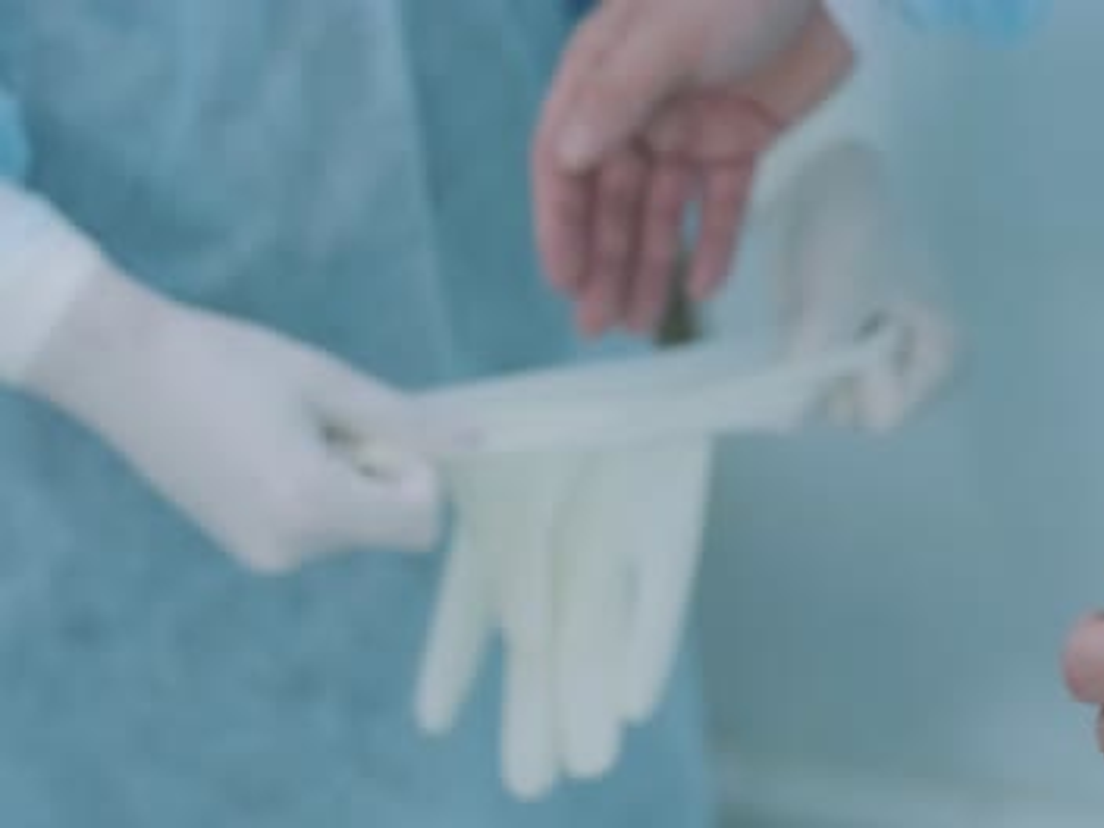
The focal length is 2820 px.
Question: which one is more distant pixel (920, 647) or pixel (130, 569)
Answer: Pixel (920, 647)

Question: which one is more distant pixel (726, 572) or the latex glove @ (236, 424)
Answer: Pixel (726, 572)

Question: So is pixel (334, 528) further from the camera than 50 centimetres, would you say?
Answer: Yes

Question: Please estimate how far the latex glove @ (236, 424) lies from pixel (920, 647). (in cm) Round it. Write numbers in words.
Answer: Forty-two centimetres

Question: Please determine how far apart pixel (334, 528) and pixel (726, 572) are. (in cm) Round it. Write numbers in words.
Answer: Thirty-nine centimetres

